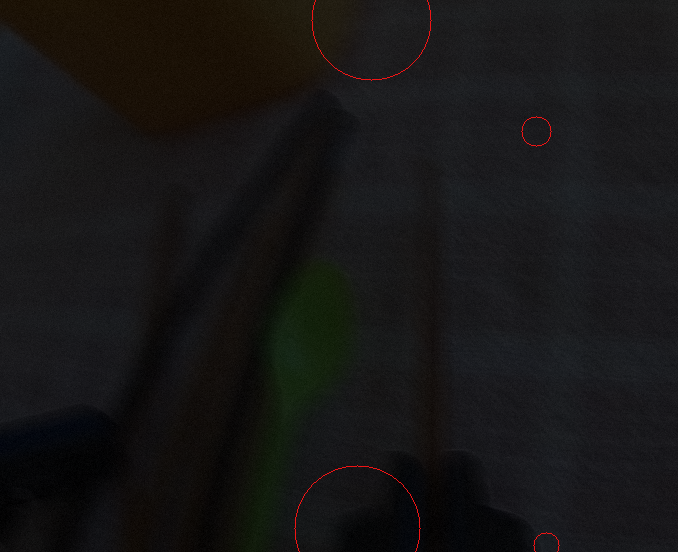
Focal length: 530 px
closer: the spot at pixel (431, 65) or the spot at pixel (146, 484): The spot at pixel (146, 484).
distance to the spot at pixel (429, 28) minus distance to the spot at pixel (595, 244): 6.9 cm.
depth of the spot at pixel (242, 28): 18.0 cm.
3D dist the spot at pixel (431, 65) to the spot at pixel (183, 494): 17.1 cm.
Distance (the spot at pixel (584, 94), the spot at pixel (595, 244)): 5.8 cm.
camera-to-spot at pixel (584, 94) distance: 15.5 cm.
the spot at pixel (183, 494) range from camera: 14.8 cm.
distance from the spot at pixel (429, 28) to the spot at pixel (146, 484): 20.1 cm.
